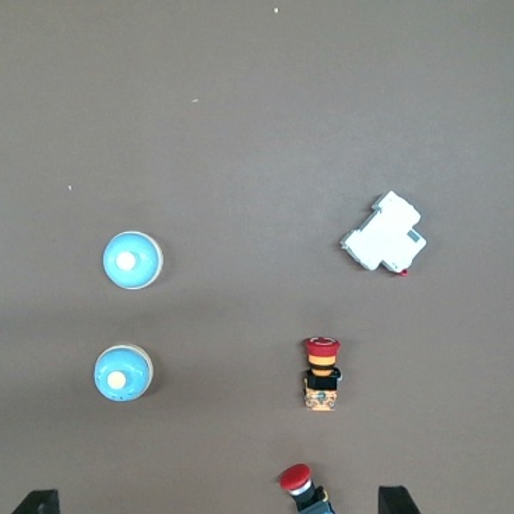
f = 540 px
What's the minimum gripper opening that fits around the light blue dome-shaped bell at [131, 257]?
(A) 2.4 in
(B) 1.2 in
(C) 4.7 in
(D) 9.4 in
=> (A)
